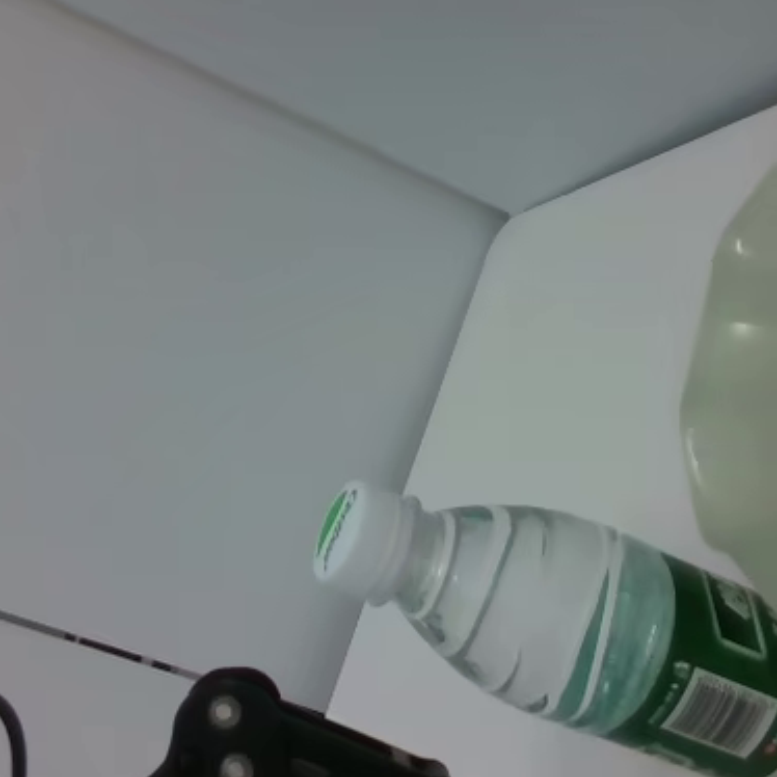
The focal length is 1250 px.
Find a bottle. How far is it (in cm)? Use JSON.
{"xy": [576, 622], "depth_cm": 35.4}
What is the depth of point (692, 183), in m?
0.632
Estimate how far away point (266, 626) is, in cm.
81.0
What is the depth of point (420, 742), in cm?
65.8
